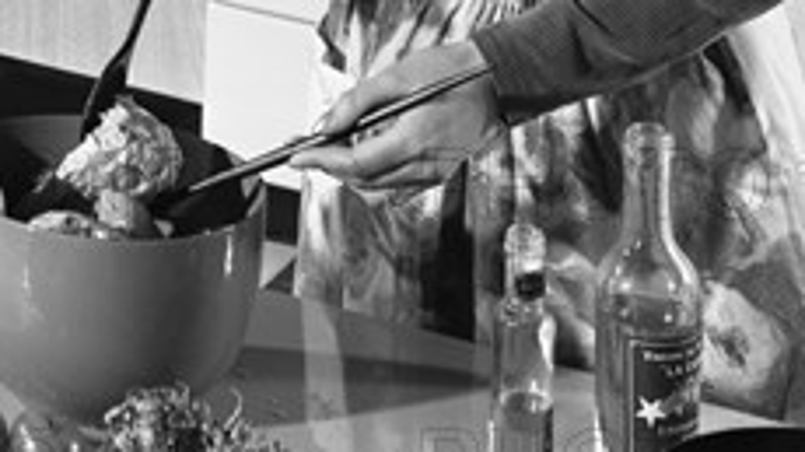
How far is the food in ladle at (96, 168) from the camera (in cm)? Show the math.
Edges: (41, 179), (180, 179)
Actual size: about 8.6 cm
Size in the image = 180 - 41 = 139 px
Focal length: about 3690 px
Distance = focal length * actual size / size in the image = 3690 * 8.6 / 139 = 228.3 cm
